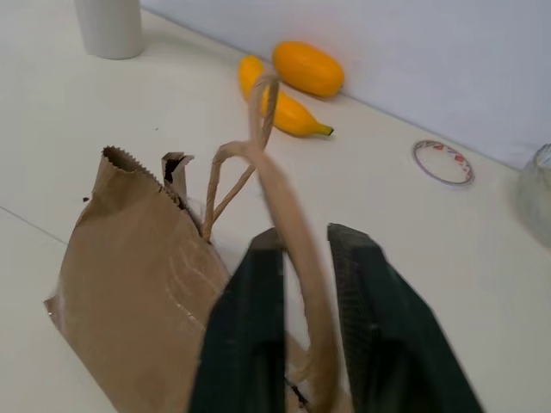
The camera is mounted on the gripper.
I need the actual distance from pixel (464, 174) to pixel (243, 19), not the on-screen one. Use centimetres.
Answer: ~40 cm
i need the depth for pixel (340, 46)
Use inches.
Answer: ~19 in
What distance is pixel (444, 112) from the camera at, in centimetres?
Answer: ~49 cm
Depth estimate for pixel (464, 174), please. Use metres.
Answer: ~0.46 m
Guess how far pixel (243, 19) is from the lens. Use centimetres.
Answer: ~52 cm
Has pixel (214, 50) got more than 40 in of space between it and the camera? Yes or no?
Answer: no
